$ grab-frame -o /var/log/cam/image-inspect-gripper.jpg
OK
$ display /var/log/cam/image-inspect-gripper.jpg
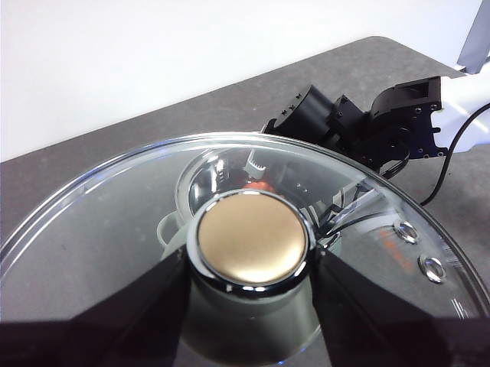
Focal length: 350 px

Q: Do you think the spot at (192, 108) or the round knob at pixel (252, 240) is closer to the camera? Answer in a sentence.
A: Of the spot at (192, 108) and the round knob at pixel (252, 240), the shallower in depth is the round knob at pixel (252, 240).
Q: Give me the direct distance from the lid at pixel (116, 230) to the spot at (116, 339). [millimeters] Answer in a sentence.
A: A straight line from the lid at pixel (116, 230) to the spot at (116, 339) would be 127 millimetres long.
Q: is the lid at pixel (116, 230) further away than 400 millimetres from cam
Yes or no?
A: no
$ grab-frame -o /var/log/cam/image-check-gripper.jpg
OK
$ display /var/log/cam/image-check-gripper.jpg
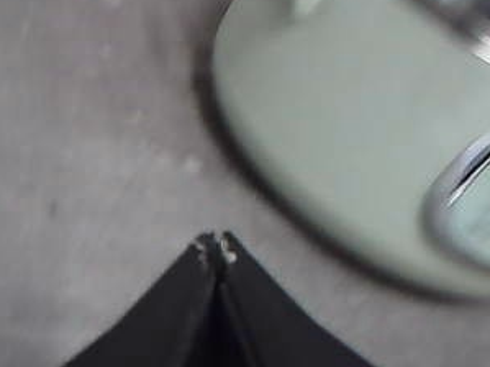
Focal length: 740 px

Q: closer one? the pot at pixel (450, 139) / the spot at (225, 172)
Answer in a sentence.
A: Comparing how far the pot at pixel (450, 139) and the spot at (225, 172) are from the camera, the nearer is the pot at pixel (450, 139).
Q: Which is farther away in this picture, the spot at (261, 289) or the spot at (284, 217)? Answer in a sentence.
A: Given the spot at (261, 289) and the spot at (284, 217), the farther one from the lens is the spot at (284, 217).
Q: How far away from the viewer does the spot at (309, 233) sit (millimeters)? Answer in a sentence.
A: The picture puts the spot at (309, 233) at a depth of 398 millimetres.
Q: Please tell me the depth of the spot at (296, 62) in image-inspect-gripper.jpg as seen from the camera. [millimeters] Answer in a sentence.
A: Looking through the camera, the spot at (296, 62) in image-inspect-gripper.jpg is about 1005 millimetres away.
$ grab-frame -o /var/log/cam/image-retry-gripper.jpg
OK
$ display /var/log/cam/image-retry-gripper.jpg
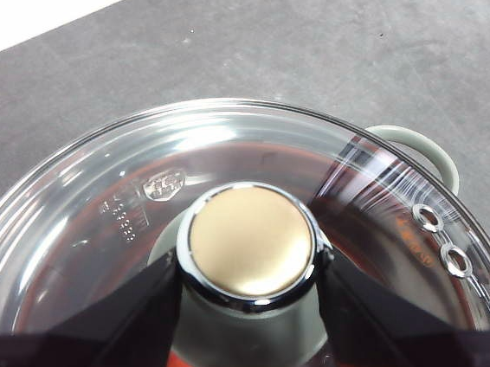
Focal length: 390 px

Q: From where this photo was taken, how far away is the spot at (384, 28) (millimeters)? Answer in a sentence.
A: Seen from the camera, the spot at (384, 28) lies at a depth of 526 millimetres.
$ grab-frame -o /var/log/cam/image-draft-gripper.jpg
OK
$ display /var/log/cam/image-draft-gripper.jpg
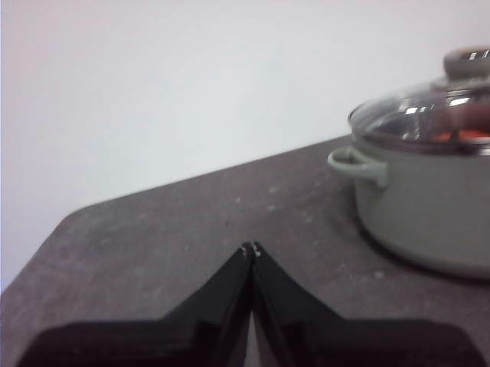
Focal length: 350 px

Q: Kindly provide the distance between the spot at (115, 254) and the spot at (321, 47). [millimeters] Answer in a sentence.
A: The direct distance between the spot at (115, 254) and the spot at (321, 47) works out to 587 millimetres.
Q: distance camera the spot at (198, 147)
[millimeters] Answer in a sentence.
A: The depth at the spot at (198, 147) is 789 millimetres.
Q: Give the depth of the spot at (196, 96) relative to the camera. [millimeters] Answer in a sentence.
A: Seen from the camera, the spot at (196, 96) lies at a depth of 750 millimetres.
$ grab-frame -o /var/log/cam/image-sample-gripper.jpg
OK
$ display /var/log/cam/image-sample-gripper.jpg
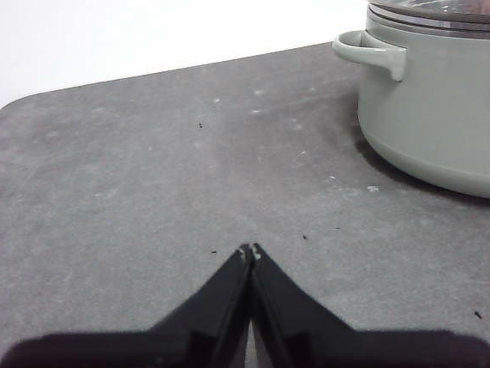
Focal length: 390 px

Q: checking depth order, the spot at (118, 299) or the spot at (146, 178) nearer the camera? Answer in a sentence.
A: Between the spot at (118, 299) and the spot at (146, 178), the lens is nearest to the spot at (118, 299).
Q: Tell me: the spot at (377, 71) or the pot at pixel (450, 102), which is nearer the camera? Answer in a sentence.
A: In this photo, of the spot at (377, 71) and the pot at pixel (450, 102), the one closer to the camera is the pot at pixel (450, 102).
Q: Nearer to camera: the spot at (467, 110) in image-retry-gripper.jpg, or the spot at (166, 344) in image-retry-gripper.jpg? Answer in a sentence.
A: Comparing the spot at (467, 110) in image-retry-gripper.jpg and the spot at (166, 344) in image-retry-gripper.jpg, the smaller distance from the camera belongs to the spot at (166, 344) in image-retry-gripper.jpg.
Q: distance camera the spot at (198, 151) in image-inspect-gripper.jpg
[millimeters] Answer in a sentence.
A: As far as I can tell, the spot at (198, 151) in image-inspect-gripper.jpg is 211 millimetres from the camera.
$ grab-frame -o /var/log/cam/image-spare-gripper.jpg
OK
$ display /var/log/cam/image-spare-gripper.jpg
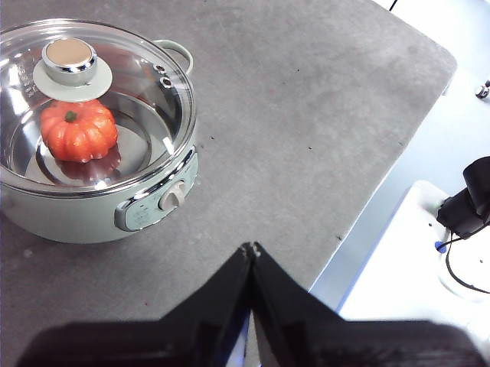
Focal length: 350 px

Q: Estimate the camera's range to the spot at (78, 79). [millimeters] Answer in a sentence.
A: The spot at (78, 79) lies at roughly 329 millimetres from the camera.
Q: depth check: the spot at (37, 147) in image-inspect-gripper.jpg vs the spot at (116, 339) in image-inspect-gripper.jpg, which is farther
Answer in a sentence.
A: Looking at the spot at (37, 147) in image-inspect-gripper.jpg and the spot at (116, 339) in image-inspect-gripper.jpg, the one further back is the spot at (37, 147) in image-inspect-gripper.jpg.
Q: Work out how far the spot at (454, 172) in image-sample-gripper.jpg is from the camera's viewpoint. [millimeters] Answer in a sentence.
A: The distance between the lens and the spot at (454, 172) in image-sample-gripper.jpg is 299 millimetres.
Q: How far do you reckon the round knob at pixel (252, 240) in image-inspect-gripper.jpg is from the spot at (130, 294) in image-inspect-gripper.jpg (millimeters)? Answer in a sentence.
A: The distance of the round knob at pixel (252, 240) in image-inspect-gripper.jpg from the spot at (130, 294) in image-inspect-gripper.jpg is about 40 millimetres.
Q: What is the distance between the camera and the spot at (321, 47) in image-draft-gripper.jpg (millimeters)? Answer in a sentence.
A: Along the camera's viewing axis, the spot at (321, 47) in image-draft-gripper.jpg is 756 millimetres out.
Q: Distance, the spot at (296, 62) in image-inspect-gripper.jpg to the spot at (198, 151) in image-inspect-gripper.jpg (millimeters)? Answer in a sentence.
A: The vector from the spot at (296, 62) in image-inspect-gripper.jpg to the spot at (198, 151) in image-inspect-gripper.jpg has a length of 875 millimetres.
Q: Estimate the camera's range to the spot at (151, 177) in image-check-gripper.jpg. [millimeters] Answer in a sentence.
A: The camera sees the spot at (151, 177) in image-check-gripper.jpg at a depth of 375 millimetres.
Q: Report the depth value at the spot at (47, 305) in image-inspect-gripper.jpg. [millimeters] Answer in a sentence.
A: The picture puts the spot at (47, 305) in image-inspect-gripper.jpg at a depth of 165 millimetres.
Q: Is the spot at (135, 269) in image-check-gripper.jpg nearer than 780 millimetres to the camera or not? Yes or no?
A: yes
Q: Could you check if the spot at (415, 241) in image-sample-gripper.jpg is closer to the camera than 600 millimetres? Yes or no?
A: yes
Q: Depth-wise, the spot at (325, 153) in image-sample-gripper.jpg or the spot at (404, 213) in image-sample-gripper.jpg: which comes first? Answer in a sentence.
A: Depth-wise, of the spot at (325, 153) in image-sample-gripper.jpg and the spot at (404, 213) in image-sample-gripper.jpg, the nearer is the spot at (404, 213) in image-sample-gripper.jpg.
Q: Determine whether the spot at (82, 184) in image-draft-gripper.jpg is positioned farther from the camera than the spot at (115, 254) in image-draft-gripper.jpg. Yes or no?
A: yes
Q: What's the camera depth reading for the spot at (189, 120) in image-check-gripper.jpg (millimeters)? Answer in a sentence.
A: The picture puts the spot at (189, 120) in image-check-gripper.jpg at a depth of 425 millimetres.
